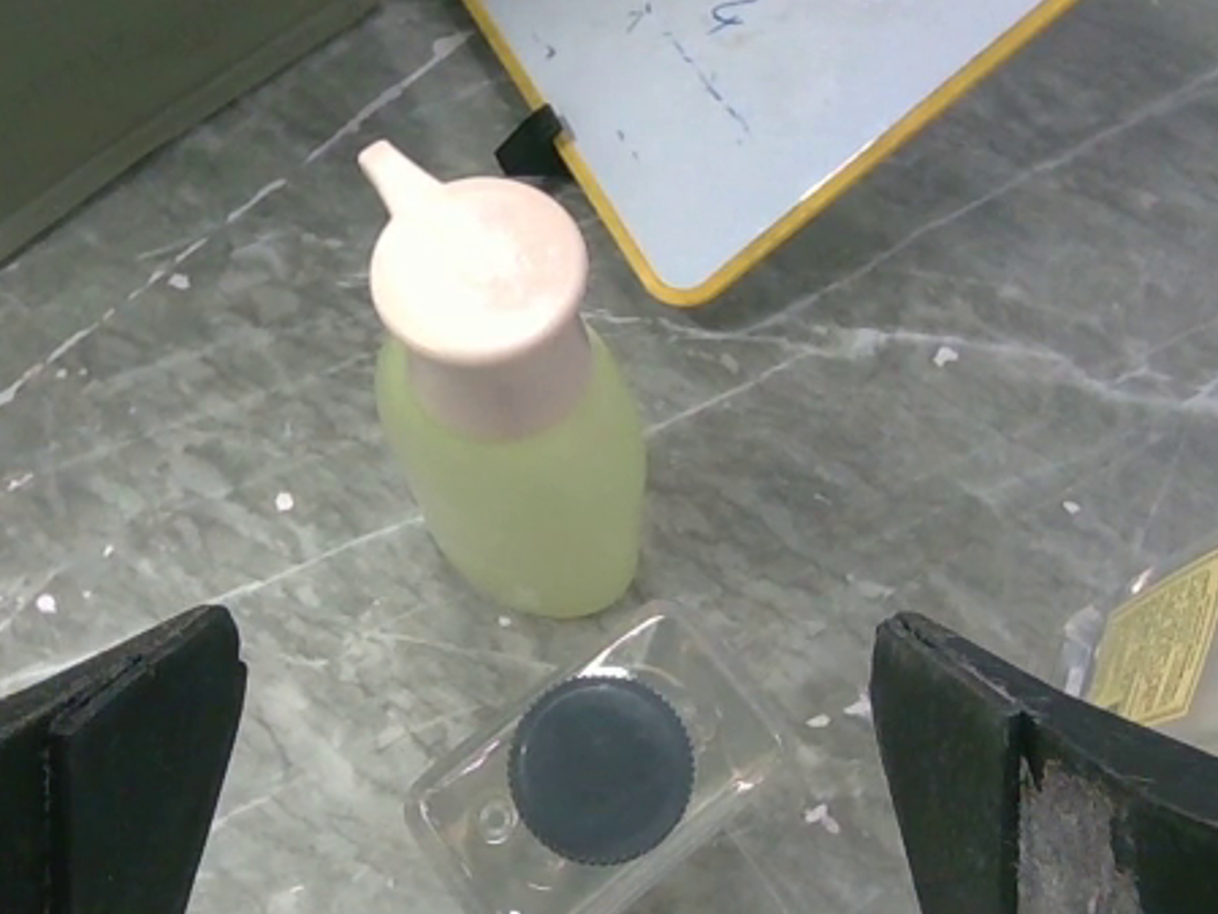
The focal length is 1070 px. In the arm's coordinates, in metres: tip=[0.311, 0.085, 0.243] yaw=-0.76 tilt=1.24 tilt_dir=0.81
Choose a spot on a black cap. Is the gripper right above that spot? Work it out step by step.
Black cap: pixel (603, 760)
Where the gripper would land: (583, 696)
Gap right in the picture ≈ 0.004 m
Gap up in the picture ≈ -0.013 m
Picture right, in the arm's axes = (cos(yaw), sin(yaw)) = (cos(-0.76), sin(-0.76)) = (0.725, -0.689)
Picture up, in the arm's axes = (-sin(yaw), cos(yaw)) = (0.689, 0.725)
Move = gap right · picture right + gap up · picture up = 0.004 · (0.725, -0.689) + (-0.013) · (0.689, 0.725) = (-0.006, -0.012) m
Goal = tip + move = (0.311, 0.085) + (-0.006, -0.012) = (0.305, 0.073) m
Distance to move = √((-0.006)² + (-0.012)²) = 0.013 m
Lined up (within 0.02 m)? 0.013 < 0.02, so yes
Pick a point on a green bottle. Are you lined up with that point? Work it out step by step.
Green bottle: pixel (511, 421)
Where the gripper would land: (583, 696)
Gap right in the picture ≈ -0.018 m
Gap up in the picture ≈ 0.071 m
Picture right, in the arm's axes = (cos(yaw), sin(yaw)) = (cos(-0.76), sin(-0.76)) = (0.725, -0.689)
Picture up, in the arm's axes = (-sin(yaw), cos(yaw)) = (0.689, 0.725)
Move = gap right · picture right + gap up · picture up = -0.018 · (0.725, -0.689) + 0.071 · (0.689, 0.725) = (0.036, 0.064) m
Goal = tip + move = (0.311, 0.085) + (0.036, 0.064) = (0.347, 0.149) m
Distance to move = √(0.036² + 0.064²) = 0.073 m
Lined up (within 0.02 m)? 0.073 ≥ 0.02, so no
